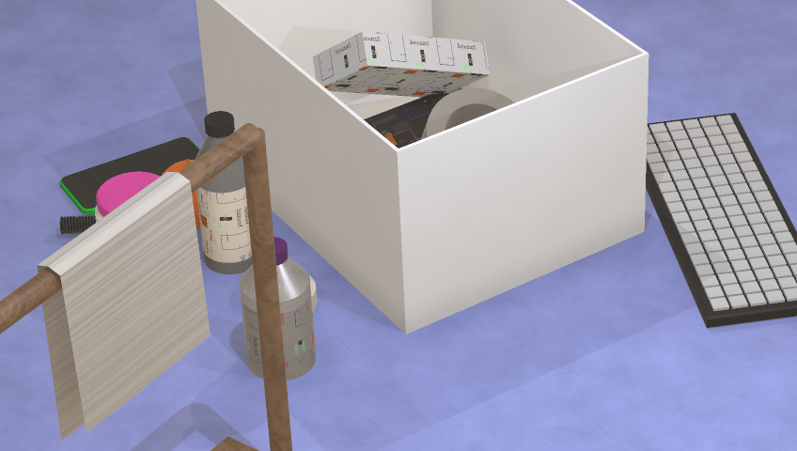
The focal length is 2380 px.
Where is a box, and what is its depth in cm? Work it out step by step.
Location: (400, 65)
Edges: (313, 59), (489, 70)
Size in the image = √((489 − 313)² + (70 − 59)²) = 176 px
Real size ≈ 19.5 cm
Distance from the camera = focal length × real size ÷ size in the image = 2380 × 19.5 ÷ 176 = 263.7 cm
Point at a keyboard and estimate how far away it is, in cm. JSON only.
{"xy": [723, 219], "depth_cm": 248.9}
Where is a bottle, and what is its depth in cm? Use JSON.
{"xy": [224, 206], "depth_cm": 242.3}
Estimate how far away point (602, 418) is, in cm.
226.2
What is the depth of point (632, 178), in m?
2.455
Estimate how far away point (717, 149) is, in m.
2.595
